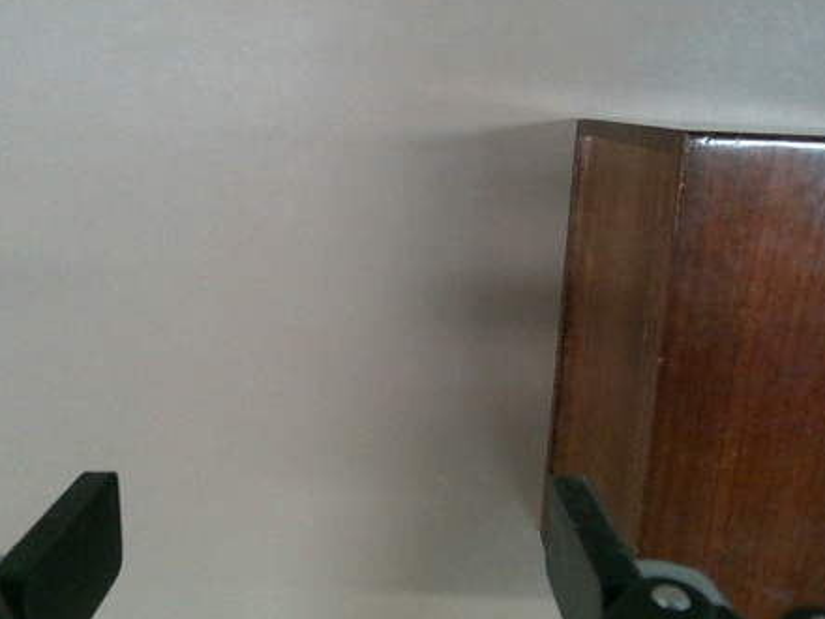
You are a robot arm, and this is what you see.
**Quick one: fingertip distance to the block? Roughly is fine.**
28 cm.

